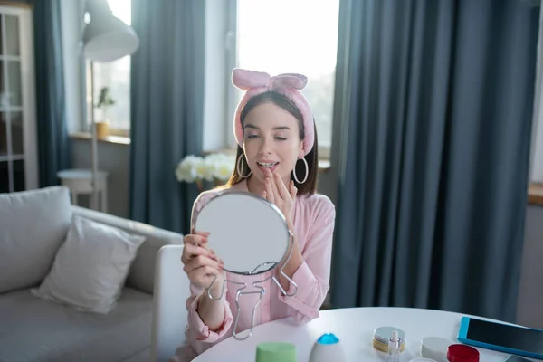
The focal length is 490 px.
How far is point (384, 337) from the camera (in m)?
1.04
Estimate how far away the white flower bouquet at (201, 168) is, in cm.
256.4
